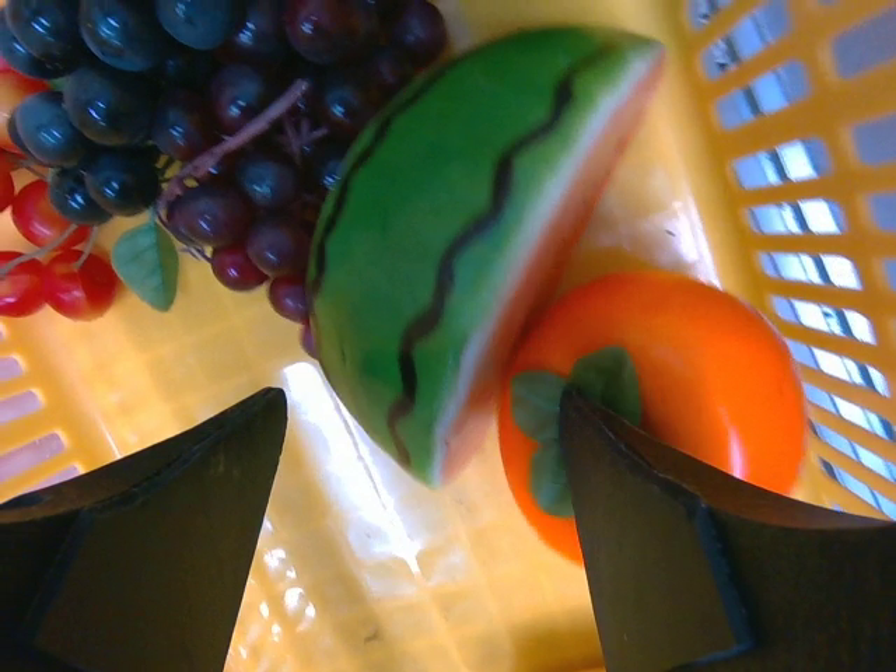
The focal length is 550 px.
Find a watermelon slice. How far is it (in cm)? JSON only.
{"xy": [455, 216], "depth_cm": 11.5}
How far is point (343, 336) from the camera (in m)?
0.134
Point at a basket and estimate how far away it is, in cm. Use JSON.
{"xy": [753, 185], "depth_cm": 15.4}
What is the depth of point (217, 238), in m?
0.147
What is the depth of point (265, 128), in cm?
13.5
